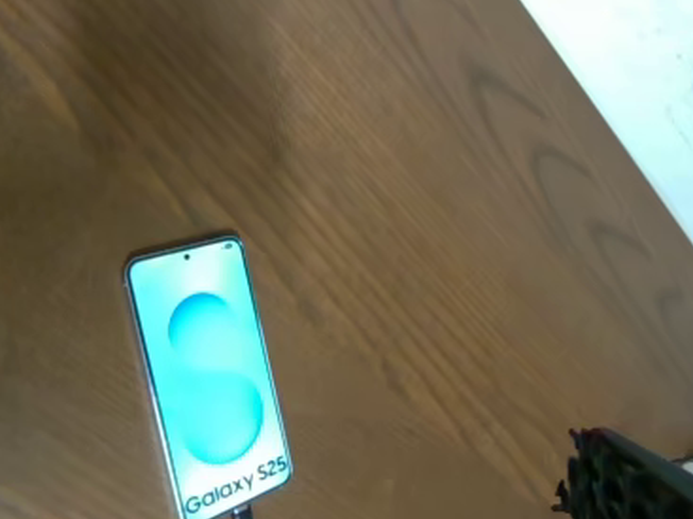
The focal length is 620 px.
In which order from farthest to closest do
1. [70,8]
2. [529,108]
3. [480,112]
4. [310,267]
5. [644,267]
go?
[644,267]
[529,108]
[480,112]
[310,267]
[70,8]

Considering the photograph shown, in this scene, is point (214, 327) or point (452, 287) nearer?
point (214, 327)

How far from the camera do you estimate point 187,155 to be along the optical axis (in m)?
0.34

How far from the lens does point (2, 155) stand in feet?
0.90

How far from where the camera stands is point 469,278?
479 mm

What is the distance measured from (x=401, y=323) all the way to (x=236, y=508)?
0.17 metres

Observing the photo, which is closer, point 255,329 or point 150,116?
point 150,116

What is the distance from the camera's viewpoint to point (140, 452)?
0.31 m

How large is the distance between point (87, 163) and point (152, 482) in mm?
169

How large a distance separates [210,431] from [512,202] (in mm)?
315

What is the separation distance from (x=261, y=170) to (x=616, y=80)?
0.38 metres

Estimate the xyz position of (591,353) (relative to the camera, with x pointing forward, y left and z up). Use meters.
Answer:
(0.579, -0.217, -0.084)

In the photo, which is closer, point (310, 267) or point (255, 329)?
point (255, 329)

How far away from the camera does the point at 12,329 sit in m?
0.27

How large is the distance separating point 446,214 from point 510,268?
0.272ft

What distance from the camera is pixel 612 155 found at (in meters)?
0.62

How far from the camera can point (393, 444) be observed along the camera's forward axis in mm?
421

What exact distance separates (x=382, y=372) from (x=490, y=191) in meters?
0.18

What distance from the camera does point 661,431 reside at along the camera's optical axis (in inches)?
25.58

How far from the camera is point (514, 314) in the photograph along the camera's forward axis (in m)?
0.51

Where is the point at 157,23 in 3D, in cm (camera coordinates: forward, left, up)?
(32.8, 10.5, 13.1)

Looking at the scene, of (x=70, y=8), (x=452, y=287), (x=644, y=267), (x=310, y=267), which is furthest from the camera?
(x=644, y=267)

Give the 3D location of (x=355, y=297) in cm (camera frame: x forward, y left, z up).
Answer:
(40.7, -0.5, -2.5)
